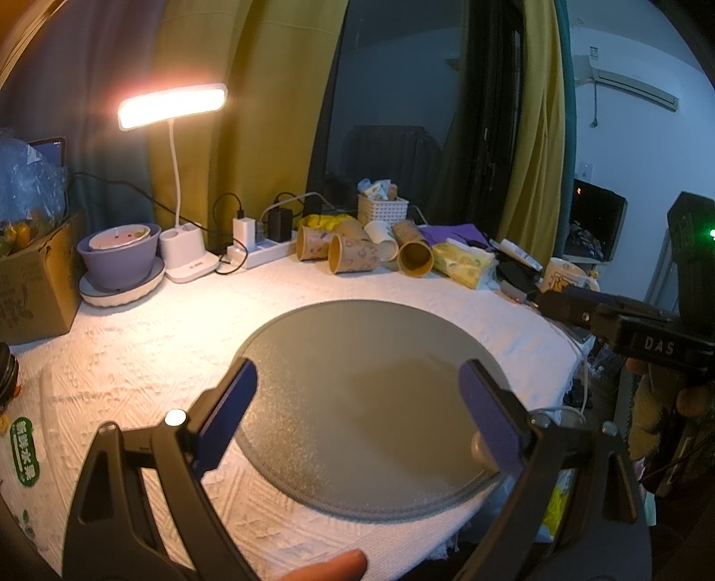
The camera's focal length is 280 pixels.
Order the point at <409, 137> and the point at <305, 119> by distance to the camera: which is closest?
A: the point at <305, 119> B: the point at <409, 137>
A
Could you estimate how far the point at <250, 413> is from the camera?
A: 217 millimeters B: 108 millimeters
A
What's the depth to the point at <436, 320>?
A: 391 millimeters B: 3848 millimeters C: 1796 millimeters D: 838 millimeters
A
Between the point at <271, 132> and the point at <514, 110>, which is further from where the shot was taken?
A: the point at <514, 110> B: the point at <271, 132>
A
What's the camera depth reading for the point at <540, 317>?
A: 137 millimeters B: 742 millimeters C: 422 millimeters D: 240 millimeters
C
